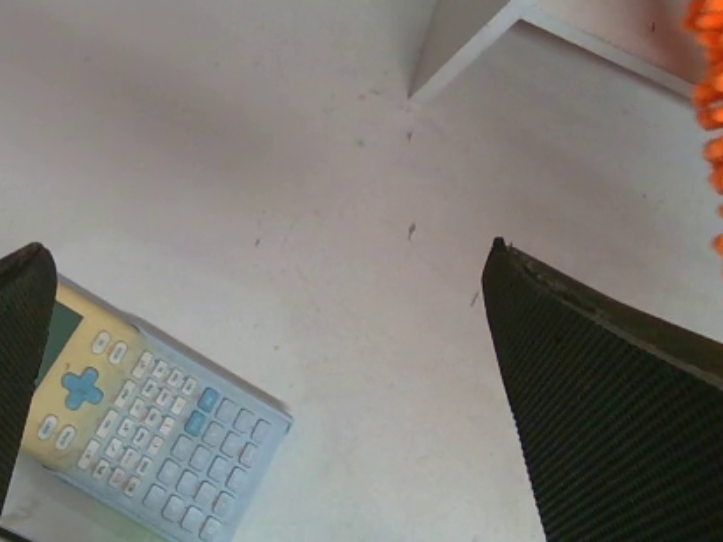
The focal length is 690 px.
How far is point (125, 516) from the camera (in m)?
0.340
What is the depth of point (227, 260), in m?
0.392
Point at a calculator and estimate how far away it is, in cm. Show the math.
Position in the image: (137, 421)
Endpoints: (96, 499), (184, 348)
Size in the image = √((184 − 96)² + (499 − 348)²) = 175 px
Actual size ≈ 8.2 cm
Depth = focal length × actual size ÷ size in the image = 690 × 8.2 ÷ 175 = 32.3 cm
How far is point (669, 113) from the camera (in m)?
0.500
